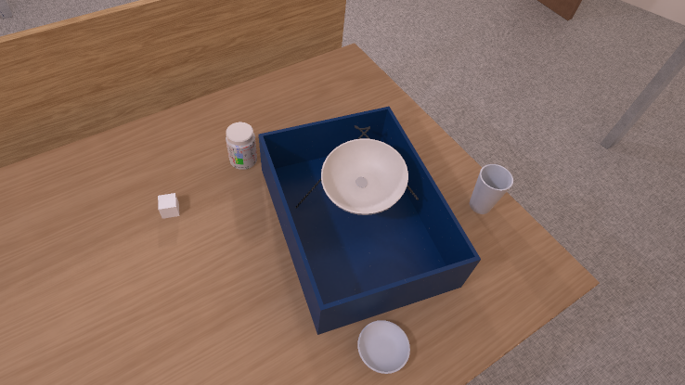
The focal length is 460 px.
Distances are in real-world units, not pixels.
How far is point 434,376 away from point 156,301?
52.2 centimetres

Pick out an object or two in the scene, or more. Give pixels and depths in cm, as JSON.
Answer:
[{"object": "cube", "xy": [168, 205], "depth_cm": 92.6}, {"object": "bowl", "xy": [368, 166], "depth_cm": 95.6}, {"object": "jar", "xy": [241, 146], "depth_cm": 97.3}, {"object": "cup", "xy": [487, 194], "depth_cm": 95.4}]

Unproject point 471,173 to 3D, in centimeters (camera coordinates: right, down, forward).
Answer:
(30.3, -4.4, 108.8)

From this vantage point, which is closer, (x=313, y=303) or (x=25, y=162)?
(x=313, y=303)

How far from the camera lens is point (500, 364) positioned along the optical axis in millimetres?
1739

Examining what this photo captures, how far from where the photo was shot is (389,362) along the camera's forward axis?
0.814 meters

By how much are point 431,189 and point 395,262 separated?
0.533ft

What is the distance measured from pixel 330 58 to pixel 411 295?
741mm

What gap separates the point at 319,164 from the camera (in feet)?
3.485

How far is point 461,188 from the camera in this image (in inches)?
41.72

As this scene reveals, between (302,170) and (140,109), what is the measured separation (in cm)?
48.3

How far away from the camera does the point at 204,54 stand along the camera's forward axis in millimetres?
1167

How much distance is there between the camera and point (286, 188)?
1.014m

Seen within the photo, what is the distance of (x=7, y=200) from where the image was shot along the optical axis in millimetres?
940

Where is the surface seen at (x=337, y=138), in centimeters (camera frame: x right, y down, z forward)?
(-1.2, -12.3, 104.0)

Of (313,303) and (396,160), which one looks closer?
(313,303)

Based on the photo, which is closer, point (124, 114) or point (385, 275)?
point (385, 275)

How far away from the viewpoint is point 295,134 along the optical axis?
0.978 metres
